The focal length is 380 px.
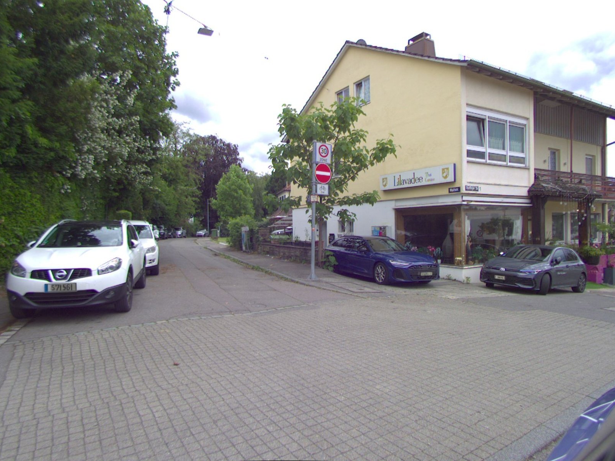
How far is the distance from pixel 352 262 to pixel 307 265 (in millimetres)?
1617

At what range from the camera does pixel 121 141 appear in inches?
495

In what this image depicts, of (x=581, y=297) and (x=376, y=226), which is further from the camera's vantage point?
(x=376, y=226)

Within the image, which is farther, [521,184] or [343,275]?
[521,184]

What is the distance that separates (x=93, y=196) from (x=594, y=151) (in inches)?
971

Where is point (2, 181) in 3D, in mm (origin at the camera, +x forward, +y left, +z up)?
(7864, 6589, 1018)

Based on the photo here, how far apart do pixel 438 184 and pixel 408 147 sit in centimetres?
205

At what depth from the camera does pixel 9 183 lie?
8.00m

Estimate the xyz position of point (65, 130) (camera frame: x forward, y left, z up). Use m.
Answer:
(9.69, 6.38, 2.53)

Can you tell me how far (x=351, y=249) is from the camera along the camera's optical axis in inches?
526

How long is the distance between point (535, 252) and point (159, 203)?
113 ft

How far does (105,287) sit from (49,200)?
17.0 feet

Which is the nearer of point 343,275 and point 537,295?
point 537,295

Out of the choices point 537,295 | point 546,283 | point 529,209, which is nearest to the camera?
point 537,295

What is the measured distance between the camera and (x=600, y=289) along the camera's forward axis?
14.1m

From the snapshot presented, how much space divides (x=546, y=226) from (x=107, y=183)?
63.6ft

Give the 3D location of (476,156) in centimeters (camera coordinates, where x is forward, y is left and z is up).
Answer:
(1360, -584, 250)

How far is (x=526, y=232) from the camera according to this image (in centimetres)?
1551

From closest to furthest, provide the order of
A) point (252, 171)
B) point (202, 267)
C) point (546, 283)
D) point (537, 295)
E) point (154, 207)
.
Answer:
point (537, 295)
point (546, 283)
point (202, 267)
point (154, 207)
point (252, 171)

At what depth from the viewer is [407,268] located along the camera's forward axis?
36.7 feet

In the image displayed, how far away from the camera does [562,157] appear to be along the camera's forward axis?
779 inches

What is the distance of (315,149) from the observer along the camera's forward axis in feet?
37.3

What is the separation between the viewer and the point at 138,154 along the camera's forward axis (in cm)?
1382
